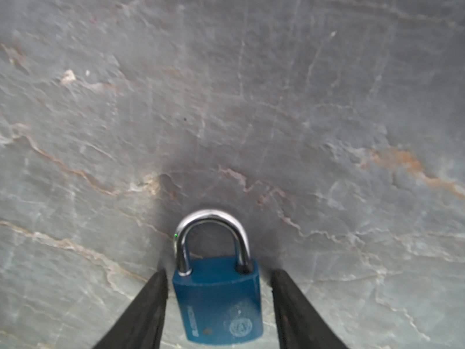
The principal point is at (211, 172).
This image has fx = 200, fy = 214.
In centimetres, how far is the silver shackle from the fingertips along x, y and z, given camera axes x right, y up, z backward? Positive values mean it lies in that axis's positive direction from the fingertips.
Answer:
[-0.4, 3.3, 0.8]
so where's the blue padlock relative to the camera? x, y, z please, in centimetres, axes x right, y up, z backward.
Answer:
[0.1, -4.7, -8.5]
